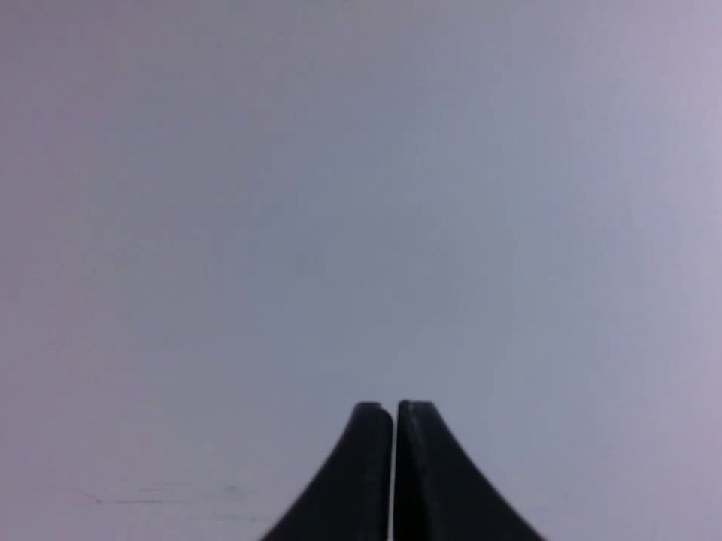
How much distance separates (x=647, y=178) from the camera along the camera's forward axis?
1.698ft

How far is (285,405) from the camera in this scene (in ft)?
1.742

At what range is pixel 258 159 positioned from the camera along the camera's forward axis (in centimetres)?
52.7

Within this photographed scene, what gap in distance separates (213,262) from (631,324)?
328mm

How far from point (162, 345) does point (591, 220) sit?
346mm

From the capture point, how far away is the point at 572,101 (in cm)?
51.8

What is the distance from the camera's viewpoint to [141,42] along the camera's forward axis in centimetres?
52.7

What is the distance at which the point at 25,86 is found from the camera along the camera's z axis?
0.532 metres

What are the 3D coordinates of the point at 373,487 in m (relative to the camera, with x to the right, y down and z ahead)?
(0.002, 0.027, 0.085)

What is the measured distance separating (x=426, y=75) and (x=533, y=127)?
9.2 cm

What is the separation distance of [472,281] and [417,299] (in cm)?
4.5

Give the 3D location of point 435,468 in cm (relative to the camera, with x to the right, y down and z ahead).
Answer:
(1.0, 2.6, 9.0)

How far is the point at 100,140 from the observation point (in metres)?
0.531

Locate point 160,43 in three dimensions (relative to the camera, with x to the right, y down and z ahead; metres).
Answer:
(-0.152, -0.173, 0.526)

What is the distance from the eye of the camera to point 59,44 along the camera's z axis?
53.0cm

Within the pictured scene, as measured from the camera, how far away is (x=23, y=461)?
1.765 feet

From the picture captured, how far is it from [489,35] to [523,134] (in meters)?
0.079

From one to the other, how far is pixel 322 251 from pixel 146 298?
14.1 centimetres
